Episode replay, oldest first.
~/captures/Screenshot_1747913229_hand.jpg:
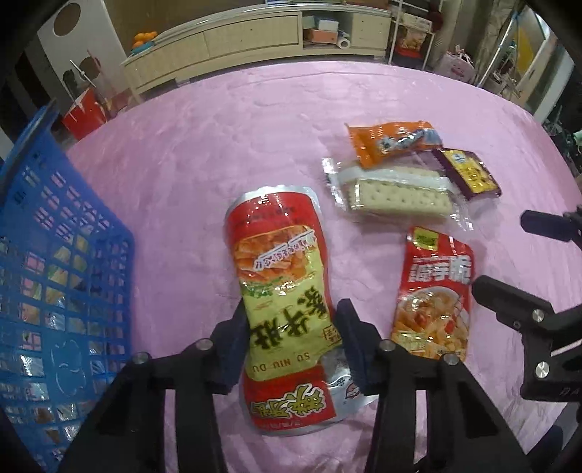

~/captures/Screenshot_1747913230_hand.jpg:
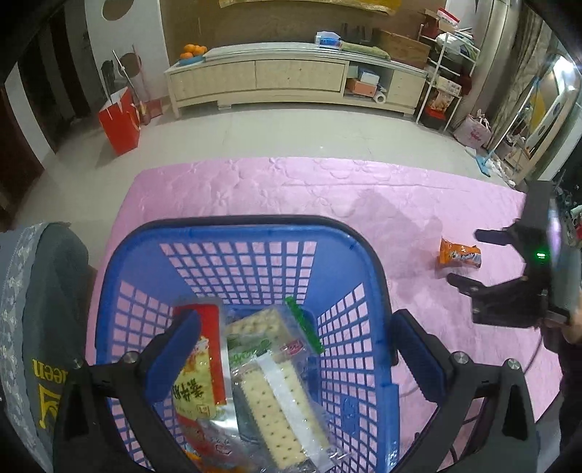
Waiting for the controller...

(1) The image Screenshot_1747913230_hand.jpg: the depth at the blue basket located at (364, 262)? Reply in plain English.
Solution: Around 12.9 cm.
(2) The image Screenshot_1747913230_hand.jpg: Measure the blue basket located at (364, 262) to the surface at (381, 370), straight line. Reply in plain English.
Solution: It's about 6.4 cm.
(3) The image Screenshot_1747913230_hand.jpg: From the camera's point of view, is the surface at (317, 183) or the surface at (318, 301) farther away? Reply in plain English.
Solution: That would be the surface at (317, 183).
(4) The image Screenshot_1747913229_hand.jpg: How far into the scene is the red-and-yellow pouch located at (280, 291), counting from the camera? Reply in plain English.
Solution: 10.7 cm from the camera.
